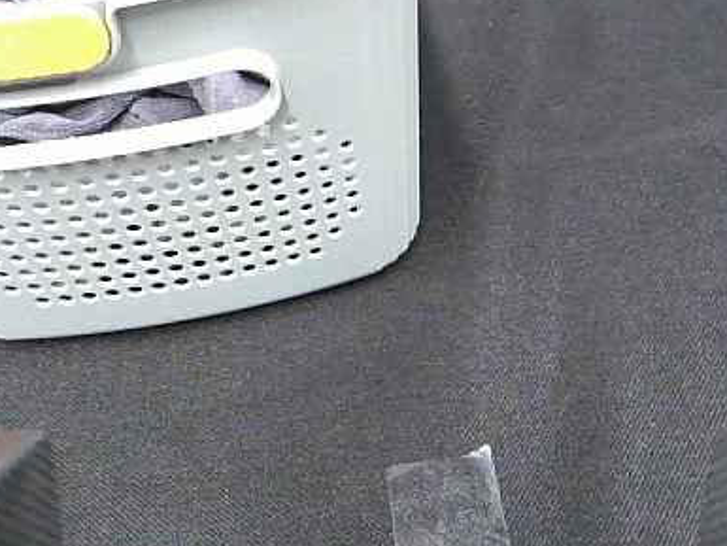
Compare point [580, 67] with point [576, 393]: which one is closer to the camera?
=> point [576, 393]
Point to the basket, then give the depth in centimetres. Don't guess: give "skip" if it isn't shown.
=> [185, 199], 38.4 centimeters
